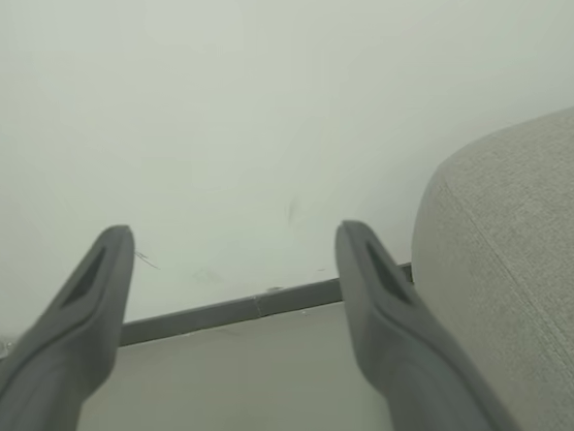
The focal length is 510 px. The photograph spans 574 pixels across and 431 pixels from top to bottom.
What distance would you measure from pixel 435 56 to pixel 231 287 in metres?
0.465

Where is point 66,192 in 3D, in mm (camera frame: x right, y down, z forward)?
(-352, -38, 795)

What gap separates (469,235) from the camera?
42.1cm

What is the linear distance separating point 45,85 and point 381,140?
0.488 meters

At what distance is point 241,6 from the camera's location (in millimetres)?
683

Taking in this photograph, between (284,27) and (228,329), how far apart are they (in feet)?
1.673

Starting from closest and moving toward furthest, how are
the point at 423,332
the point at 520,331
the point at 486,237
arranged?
1. the point at 423,332
2. the point at 520,331
3. the point at 486,237

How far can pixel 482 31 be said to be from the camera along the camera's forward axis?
0.707m

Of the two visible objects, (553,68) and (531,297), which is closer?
(531,297)

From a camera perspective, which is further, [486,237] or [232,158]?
[232,158]

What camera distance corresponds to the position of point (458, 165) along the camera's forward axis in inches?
19.58

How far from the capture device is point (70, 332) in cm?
7.8

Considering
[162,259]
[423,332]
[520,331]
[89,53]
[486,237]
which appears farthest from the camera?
[162,259]

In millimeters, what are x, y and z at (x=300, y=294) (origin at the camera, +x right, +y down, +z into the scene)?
(26, 136, 890)

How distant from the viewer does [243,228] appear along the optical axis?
0.834 metres

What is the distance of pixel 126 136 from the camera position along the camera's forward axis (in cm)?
75.8

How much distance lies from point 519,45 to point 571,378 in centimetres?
54.3

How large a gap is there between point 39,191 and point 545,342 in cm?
73.7

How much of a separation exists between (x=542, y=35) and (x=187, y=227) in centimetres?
54.6

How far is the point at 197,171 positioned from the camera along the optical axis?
785 mm

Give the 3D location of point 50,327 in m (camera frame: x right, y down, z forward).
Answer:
(-0.038, 0.018, 0.078)

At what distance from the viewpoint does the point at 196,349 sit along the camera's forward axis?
892 mm
